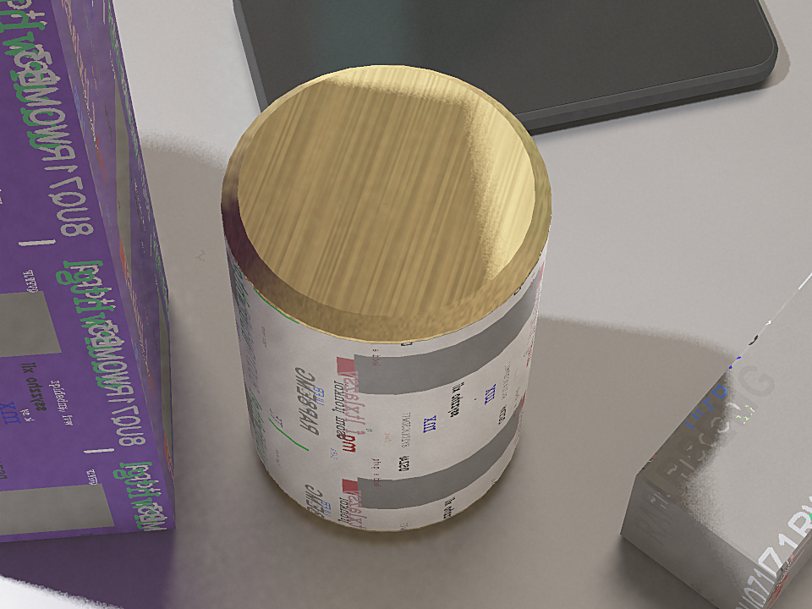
point (x=403, y=52) depth beyond point (x=458, y=406) (cm)	12.7
point (x=245, y=577) depth beyond the can at (x=386, y=291) (cm)	8.4
point (x=553, y=83) depth beyond point (x=99, y=372) (cm)	14.2
point (x=598, y=7) depth beyond point (x=250, y=150) (cm)	15.2
range the can at (x=386, y=291) to point (x=403, y=52) (cm)	17.6
range point (x=458, y=406) to point (x=99, y=372) (cm)	8.3
direct distance point (x=245, y=577)–point (x=553, y=83) (cm)	17.6
